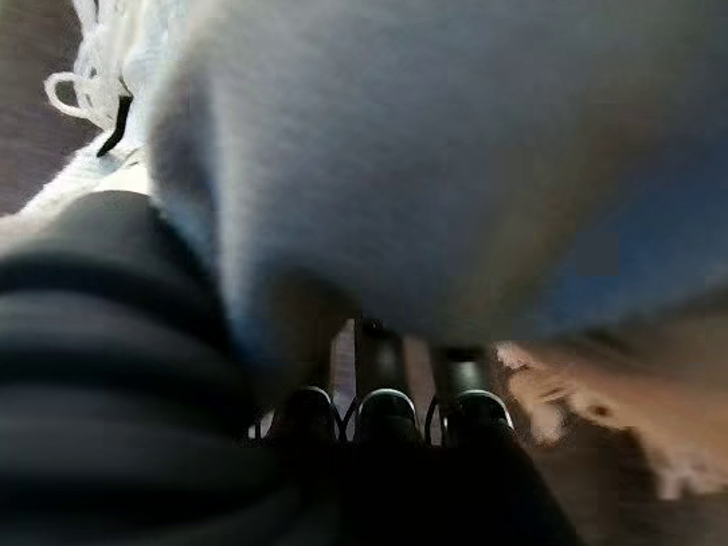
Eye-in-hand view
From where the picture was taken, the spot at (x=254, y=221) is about 0.064 m away.
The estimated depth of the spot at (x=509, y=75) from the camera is 0.053 m.
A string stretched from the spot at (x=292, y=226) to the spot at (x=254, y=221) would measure 0.006 m.
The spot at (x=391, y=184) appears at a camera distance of 0.061 m.
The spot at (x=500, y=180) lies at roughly 0.061 m from the camera.
